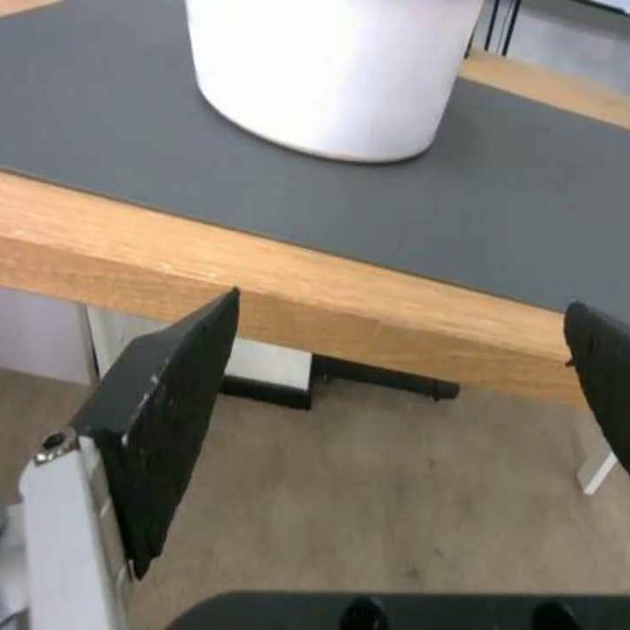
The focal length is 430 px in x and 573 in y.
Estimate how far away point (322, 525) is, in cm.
95.9
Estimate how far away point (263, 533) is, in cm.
92.1
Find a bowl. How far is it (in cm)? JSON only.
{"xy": [333, 71], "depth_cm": 25.0}
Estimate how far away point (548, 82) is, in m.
0.67
